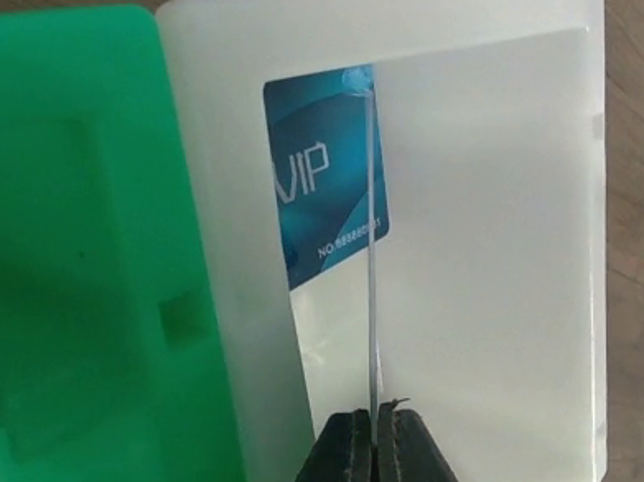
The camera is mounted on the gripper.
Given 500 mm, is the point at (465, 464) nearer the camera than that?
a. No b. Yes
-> b.
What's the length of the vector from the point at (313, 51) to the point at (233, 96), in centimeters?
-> 1.5 cm.
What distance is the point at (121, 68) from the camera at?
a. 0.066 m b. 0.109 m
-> a.
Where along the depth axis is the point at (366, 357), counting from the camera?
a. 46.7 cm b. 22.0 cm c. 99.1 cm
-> b.
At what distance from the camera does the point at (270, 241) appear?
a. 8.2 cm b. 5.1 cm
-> a.
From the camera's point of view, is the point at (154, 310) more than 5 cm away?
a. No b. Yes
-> b.
